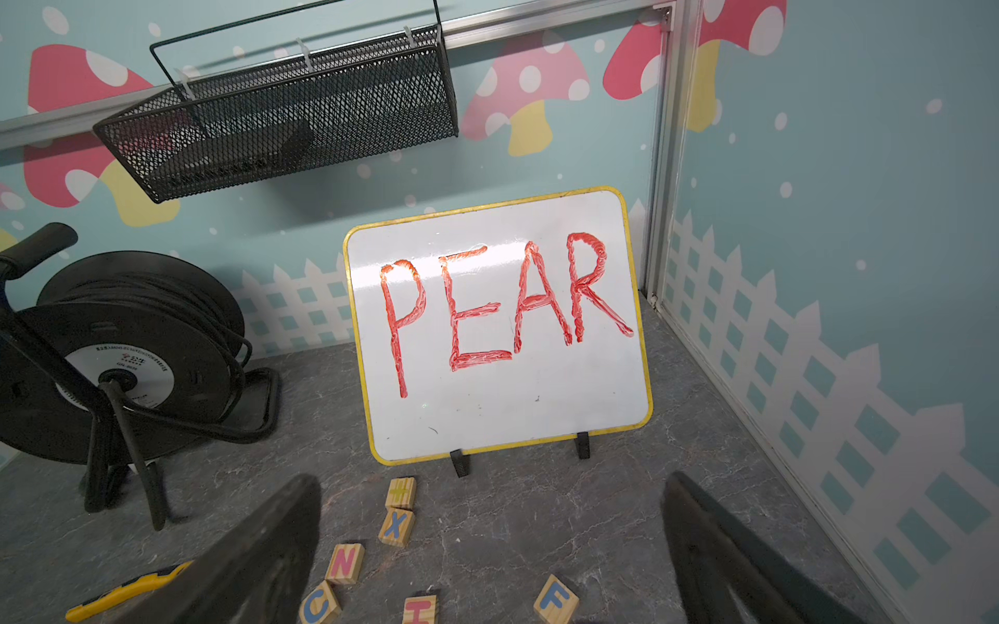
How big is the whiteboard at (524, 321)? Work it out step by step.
True size ≈ 35.1 cm
Edge pixels: (357, 346), (637, 305)
Apparent size = √((637 - 357)² + (346 - 305)²) = 283 px
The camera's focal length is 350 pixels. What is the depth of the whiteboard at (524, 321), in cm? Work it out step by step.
Depth = focal length · true size / apparent size = 350 · 35.1 / 283 = 43.4 cm
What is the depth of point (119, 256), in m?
0.466
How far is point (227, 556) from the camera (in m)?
0.062
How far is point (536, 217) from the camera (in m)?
0.432
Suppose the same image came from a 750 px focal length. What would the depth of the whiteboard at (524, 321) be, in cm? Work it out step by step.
Depth = focal length · true size / apparent size = 750 · 35.1 / 283 = 93.0 cm
